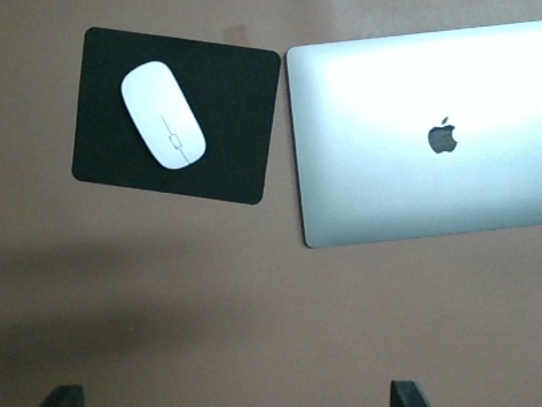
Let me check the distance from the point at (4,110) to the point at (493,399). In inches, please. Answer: About 24.3 inches
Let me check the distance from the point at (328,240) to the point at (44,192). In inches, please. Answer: About 12.1 inches
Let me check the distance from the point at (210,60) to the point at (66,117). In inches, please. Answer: About 6.4 inches
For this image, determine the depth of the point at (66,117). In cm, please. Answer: About 54.1 centimetres
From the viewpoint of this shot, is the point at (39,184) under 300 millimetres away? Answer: No
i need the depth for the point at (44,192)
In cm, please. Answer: About 55.2 centimetres
